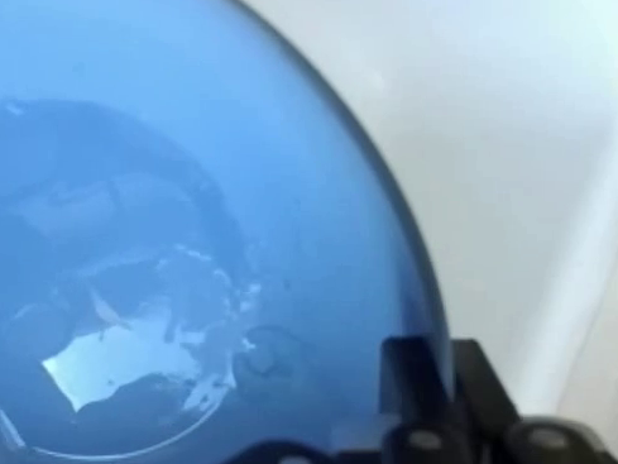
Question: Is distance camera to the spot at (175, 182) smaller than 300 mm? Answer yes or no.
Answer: Yes

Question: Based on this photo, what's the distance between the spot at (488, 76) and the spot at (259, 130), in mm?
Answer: 454 mm

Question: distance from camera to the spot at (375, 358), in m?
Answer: 0.182 m

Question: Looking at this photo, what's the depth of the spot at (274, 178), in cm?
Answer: 18.5 cm

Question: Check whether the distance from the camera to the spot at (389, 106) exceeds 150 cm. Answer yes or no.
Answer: No

